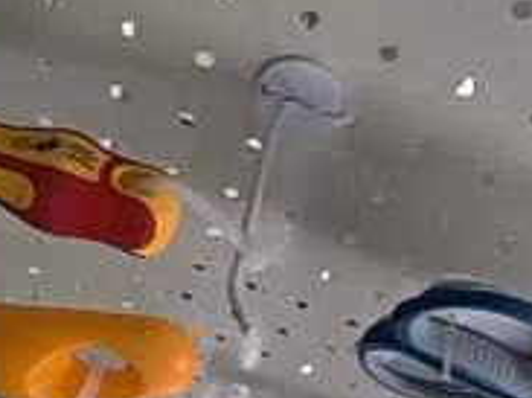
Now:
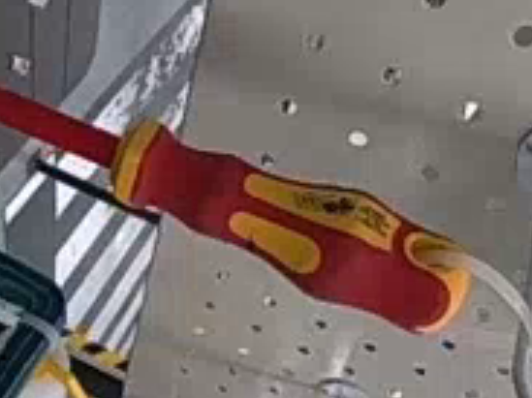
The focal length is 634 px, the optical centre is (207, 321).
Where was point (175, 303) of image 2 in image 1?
[3, 272]
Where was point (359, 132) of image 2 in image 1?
[117, 85]
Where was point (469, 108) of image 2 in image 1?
[205, 58]
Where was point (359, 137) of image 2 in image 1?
[118, 90]
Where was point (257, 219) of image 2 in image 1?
out of view
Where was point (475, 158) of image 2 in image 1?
[221, 103]
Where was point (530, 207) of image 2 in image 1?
[279, 146]
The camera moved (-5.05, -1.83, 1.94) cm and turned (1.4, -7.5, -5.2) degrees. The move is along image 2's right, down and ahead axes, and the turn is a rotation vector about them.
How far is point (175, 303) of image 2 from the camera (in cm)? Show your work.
In image 1: (3, 272)
Lens distortion: small
With the camera's turn undone = (3, 272) rotated by (-1.4, 7.5, 5.2) degrees = (96, 275)
Parallax in x = 96 − 175 = -79 px
Pixels from centre = 96 − 207 = -111 px
Depth = (focal length × move right − pixels from centre × move ahead) / parallax = (634 × (-5.05) − (-111) × 1.94) / (-79) = (-3201.7 − (-215.34)) / (-79) = -2986.36 / (-79) = 37.8 cm
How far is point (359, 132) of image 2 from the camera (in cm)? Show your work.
In image 1: (117, 85)
Lens distortion: small
With the camera's turn undone = (117, 85) rotated by (-1.4, 7.5, 5.2) degrees = (222, 101)
Parallax in x = 222 − 359 = -137 px
Pixels from centre = 222 − 207 = 15 px
Depth = (focal length × move right − pixels from centre × move ahead) / parallax = (634 × (-5.05) − 15 × 1.94) / (-137) = (-3201.7 − 29.1) / (-137) = -3230.8 / (-137) = 23.6 cm
